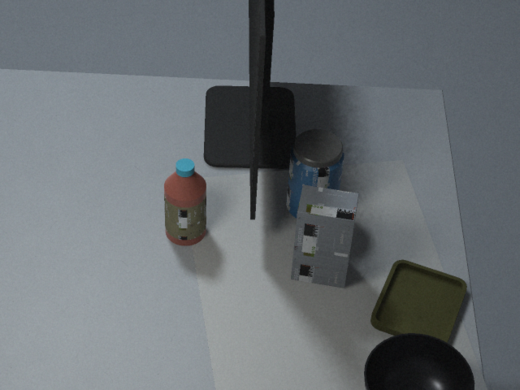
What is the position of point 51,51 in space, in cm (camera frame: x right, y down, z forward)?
(-63.1, -43.4, 328.3)

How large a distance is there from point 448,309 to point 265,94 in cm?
50.5

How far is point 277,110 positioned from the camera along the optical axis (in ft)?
6.745

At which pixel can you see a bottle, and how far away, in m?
[185, 205], 1.748 m

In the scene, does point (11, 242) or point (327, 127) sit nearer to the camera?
point (11, 242)

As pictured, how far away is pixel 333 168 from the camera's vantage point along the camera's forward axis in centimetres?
177.9

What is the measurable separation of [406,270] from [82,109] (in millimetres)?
693

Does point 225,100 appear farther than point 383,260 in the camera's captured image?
Yes

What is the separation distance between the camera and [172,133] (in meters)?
2.012

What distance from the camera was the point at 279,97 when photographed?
2083mm

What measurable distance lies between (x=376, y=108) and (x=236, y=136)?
0.287 m

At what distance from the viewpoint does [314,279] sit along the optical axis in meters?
1.768

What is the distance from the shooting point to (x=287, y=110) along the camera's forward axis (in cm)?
205.6

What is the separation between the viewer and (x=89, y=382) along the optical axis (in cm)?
162.4

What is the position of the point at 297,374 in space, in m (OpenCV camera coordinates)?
(0.057, 0.273, 1.648)

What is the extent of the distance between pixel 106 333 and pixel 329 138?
0.484m

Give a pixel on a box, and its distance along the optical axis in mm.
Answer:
[323,236], 1689 mm

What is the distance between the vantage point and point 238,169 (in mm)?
1954

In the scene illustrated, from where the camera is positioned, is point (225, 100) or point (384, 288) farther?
point (225, 100)
